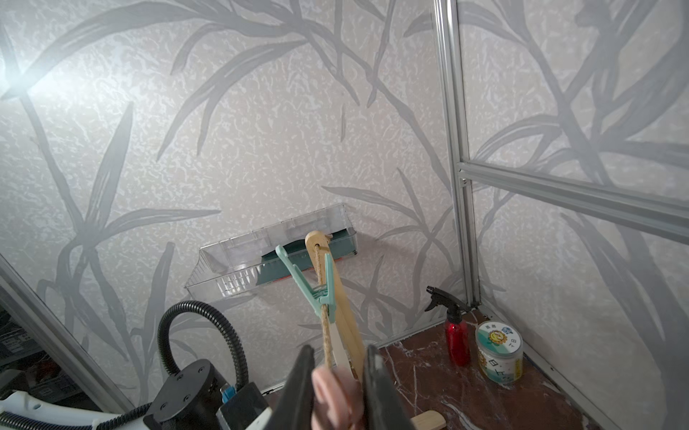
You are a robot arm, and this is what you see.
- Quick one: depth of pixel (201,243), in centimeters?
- ~56.6 cm
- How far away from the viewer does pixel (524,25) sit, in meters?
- ~0.369 m
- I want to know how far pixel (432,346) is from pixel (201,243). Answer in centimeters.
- ~62.4 cm
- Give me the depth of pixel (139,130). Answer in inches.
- ~18.6 in
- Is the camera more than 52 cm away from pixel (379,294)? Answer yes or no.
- yes
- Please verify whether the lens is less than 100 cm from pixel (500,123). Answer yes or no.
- yes
